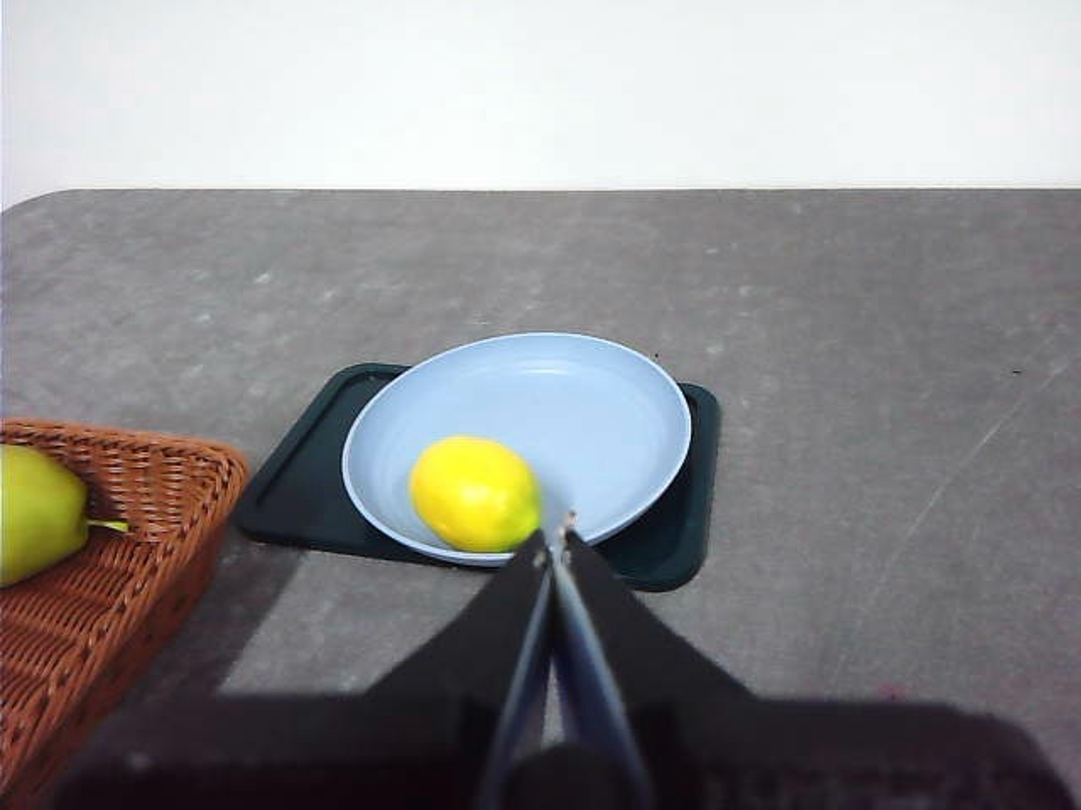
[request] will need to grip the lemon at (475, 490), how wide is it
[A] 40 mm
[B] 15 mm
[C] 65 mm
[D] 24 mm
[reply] [C]
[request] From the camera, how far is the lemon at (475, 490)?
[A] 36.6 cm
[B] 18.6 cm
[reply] [A]
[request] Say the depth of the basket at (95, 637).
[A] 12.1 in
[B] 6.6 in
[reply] [A]
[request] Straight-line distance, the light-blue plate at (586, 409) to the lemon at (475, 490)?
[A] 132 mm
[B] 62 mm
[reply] [A]
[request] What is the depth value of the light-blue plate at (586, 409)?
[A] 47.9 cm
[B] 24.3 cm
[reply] [A]
